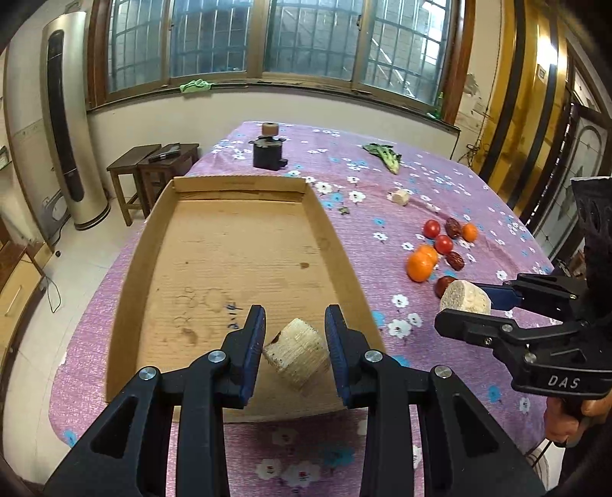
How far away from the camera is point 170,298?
201 millimetres

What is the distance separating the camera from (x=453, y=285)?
0.439ft

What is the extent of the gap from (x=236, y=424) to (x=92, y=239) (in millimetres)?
1816

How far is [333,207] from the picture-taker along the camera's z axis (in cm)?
36.8

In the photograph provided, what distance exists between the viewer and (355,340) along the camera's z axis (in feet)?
0.292

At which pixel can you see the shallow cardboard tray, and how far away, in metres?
[237, 184], 0.327 metres

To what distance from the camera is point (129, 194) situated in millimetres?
1425

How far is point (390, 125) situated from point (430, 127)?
29.4cm

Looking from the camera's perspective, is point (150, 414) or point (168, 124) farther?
point (168, 124)

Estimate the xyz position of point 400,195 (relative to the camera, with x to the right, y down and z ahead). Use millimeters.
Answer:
(187, -98, 379)

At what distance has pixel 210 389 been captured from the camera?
6.1 centimetres

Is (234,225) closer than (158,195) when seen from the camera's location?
Yes

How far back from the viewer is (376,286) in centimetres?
25.5

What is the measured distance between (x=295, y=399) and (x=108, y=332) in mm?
181

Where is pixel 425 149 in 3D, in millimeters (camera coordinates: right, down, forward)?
(884, -686, 1308)

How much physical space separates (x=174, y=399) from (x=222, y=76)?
1.666 meters

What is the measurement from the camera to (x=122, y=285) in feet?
0.523

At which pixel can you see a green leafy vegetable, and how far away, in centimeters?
(384, 155), 55.6 centimeters

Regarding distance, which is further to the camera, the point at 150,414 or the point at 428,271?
the point at 428,271
